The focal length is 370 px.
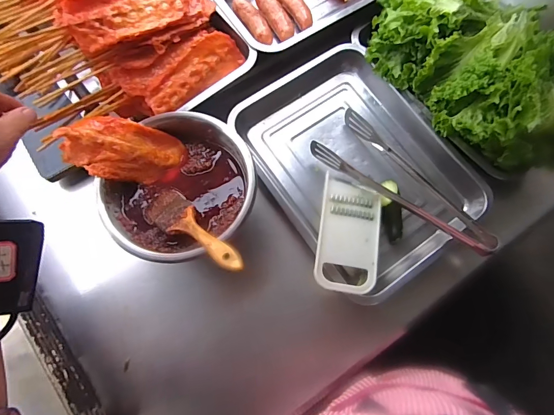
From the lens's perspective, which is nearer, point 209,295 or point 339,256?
point 339,256

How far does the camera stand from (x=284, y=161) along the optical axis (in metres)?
0.572

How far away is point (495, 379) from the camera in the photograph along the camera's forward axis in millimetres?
1365

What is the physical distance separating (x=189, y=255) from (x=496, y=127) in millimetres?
434

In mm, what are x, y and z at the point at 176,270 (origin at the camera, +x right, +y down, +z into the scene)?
(-141, 91, 540)

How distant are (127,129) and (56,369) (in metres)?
0.294

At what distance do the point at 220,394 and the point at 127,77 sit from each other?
453 mm

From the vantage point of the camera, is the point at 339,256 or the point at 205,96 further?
the point at 205,96

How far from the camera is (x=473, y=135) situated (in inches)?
18.87

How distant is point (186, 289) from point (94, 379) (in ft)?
0.526

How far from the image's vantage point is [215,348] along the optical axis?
0.526m

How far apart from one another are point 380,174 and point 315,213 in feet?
0.389

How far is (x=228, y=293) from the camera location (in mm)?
538

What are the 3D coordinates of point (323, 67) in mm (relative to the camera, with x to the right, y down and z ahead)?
(77, -228, 596)

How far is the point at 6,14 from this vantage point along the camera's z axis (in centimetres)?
60.5

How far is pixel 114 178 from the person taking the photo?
1.630 ft

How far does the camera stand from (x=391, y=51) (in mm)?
553

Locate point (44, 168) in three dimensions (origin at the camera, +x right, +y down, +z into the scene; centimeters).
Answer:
(-33.2, -5.6, 56.0)

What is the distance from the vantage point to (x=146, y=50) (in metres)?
0.517

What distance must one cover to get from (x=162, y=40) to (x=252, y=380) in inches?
19.17

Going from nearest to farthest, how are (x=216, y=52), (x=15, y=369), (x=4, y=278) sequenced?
(x=4, y=278)
(x=15, y=369)
(x=216, y=52)

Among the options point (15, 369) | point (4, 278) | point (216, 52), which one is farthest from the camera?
point (216, 52)

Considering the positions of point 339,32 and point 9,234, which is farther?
point 339,32
